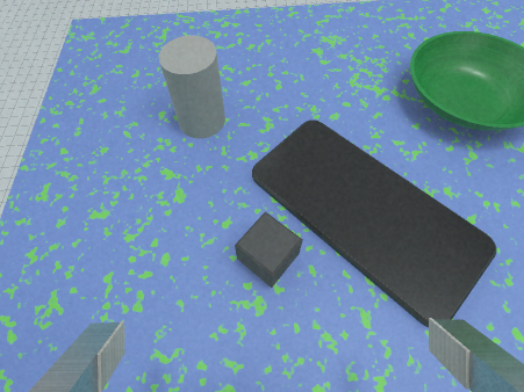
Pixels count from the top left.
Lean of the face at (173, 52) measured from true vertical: 90°
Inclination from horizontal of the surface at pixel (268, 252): 0°
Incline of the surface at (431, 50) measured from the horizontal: 59°
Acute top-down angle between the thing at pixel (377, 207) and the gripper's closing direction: 46°
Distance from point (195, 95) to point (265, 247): 11.9 cm
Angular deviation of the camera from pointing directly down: 28°
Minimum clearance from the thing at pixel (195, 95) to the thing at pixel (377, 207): 4.9 cm
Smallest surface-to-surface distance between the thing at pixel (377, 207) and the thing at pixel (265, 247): 1.9 cm
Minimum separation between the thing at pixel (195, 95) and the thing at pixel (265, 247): 9.5 cm
